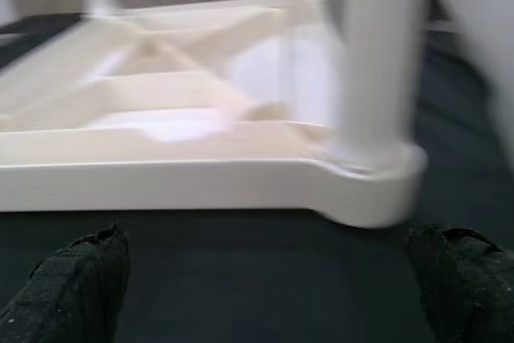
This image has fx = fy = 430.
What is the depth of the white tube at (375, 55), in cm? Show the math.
True span ≈ 3.3 cm
Endpoints: (346, 53), (419, 60)
Span in the image = √((419 − 346)² + (60 − 53)²) = 73 px
Distance = focal length × true span / span in the image = 430 × 3.3 / 73 = 19.4 cm
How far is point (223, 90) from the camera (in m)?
0.372
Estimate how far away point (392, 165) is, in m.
0.225
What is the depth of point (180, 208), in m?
0.271
